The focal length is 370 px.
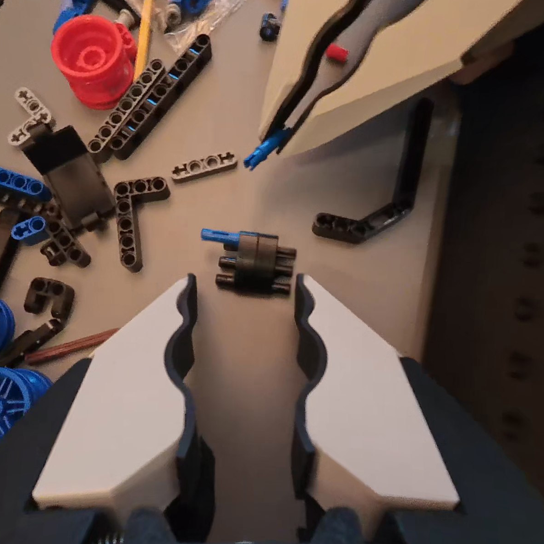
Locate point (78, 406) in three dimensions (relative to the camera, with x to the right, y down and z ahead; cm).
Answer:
(-4.2, 2.9, 7.3)

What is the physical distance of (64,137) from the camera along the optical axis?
0.531ft

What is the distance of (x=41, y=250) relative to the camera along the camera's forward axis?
0.507 feet

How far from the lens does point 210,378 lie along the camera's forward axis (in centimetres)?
14.8

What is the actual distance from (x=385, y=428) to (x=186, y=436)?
1.56 inches

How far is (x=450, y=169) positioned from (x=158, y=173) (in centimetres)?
13.4

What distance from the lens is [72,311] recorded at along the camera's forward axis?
0.504 ft

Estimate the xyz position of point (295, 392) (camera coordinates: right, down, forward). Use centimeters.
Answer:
(0.8, 5.1, 14.8)

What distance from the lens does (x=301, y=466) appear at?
70 mm

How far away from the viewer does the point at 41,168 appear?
0.165 m

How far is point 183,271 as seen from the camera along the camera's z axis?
0.161 meters

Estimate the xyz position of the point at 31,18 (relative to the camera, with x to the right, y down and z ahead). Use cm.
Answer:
(-12.3, -12.5, 19.5)

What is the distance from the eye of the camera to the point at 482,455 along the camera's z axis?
0.068 metres

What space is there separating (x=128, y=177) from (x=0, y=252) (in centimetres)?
6.4

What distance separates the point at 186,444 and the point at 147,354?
3.0 cm

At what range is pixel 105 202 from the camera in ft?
0.543
